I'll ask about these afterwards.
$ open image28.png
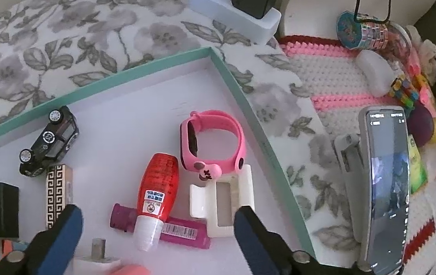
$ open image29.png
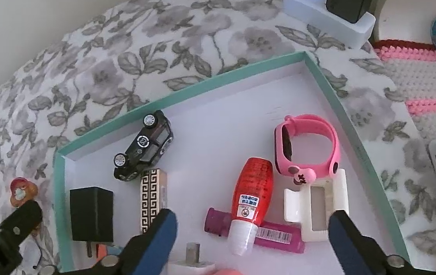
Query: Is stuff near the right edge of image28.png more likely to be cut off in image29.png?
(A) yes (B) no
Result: A
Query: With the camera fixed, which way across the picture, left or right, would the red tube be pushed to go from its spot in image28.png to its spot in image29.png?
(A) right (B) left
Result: A
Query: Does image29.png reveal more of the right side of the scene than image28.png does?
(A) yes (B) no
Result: B
